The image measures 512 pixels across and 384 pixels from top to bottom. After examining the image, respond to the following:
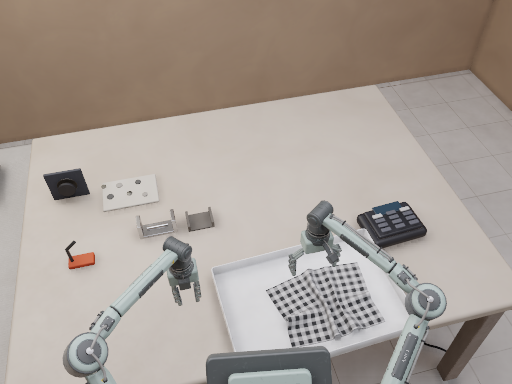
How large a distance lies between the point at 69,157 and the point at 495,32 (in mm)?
3064

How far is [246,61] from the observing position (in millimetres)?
3280

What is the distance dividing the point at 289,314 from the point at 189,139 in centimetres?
97.8

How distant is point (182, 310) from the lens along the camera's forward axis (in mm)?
1576

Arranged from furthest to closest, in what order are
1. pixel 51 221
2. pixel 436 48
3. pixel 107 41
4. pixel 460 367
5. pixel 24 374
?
pixel 436 48, pixel 107 41, pixel 460 367, pixel 51 221, pixel 24 374

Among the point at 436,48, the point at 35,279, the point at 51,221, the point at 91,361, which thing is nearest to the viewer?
the point at 91,361

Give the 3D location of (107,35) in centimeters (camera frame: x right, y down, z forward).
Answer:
(-90.6, -95.4, 291.4)

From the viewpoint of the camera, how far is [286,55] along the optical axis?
10.903 feet

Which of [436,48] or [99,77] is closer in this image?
[99,77]

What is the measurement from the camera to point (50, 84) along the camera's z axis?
10.008 feet

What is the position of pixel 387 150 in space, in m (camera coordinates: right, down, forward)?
(0.579, -0.183, 2.104)

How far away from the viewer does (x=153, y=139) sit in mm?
2173

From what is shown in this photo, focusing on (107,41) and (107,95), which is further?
(107,95)

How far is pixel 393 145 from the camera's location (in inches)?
83.70

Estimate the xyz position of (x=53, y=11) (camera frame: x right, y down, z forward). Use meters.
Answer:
(-1.160, -1.034, 2.738)

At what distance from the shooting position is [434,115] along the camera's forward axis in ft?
11.247

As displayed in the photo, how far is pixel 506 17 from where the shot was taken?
3329mm

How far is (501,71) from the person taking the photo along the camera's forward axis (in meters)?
3.476

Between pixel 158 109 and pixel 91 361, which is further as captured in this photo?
pixel 158 109

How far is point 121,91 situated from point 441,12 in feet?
7.550

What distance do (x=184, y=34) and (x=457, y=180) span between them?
1945mm

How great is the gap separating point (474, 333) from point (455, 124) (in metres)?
1.940

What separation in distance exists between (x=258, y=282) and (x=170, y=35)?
6.449ft
